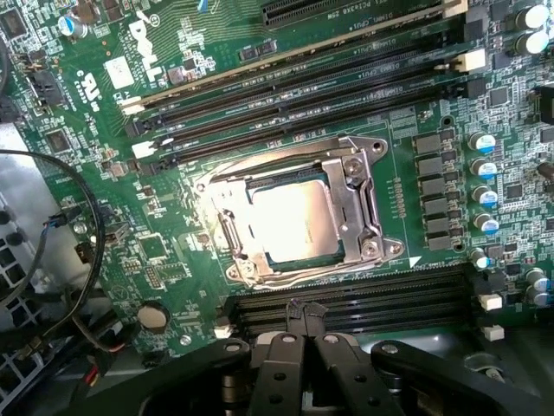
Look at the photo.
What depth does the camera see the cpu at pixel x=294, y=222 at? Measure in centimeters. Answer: ~17.7 cm
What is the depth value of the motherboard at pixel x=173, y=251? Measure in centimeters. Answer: ~20.7 cm
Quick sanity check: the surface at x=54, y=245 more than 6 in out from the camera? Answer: yes
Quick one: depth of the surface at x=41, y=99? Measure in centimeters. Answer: ~17.1 cm
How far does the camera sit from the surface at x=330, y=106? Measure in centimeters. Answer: ~15.8 cm
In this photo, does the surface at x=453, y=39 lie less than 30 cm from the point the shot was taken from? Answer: yes
